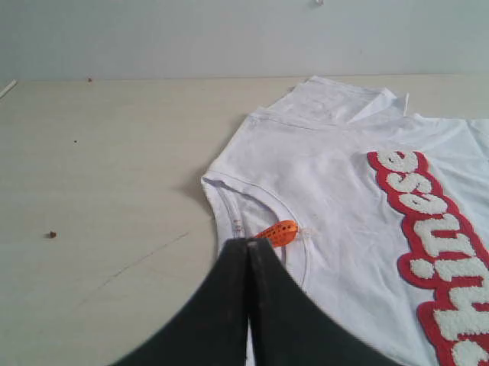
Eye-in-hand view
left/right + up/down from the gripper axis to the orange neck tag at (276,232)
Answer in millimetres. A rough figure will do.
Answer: Right: 28 mm and down: 100 mm.
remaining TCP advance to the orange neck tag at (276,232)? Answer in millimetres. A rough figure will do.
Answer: Approximately 190 mm.
